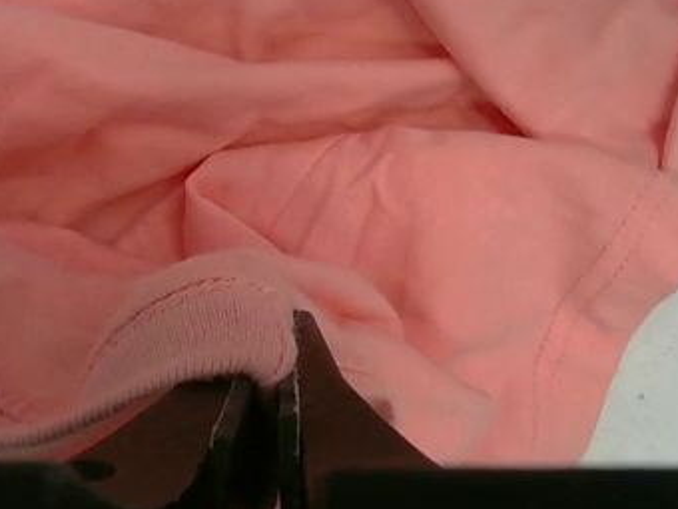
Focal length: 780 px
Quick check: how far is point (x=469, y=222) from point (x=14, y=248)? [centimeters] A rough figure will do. 12
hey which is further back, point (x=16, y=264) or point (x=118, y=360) point (x=16, y=264)
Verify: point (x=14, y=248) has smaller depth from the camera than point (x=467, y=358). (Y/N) Y
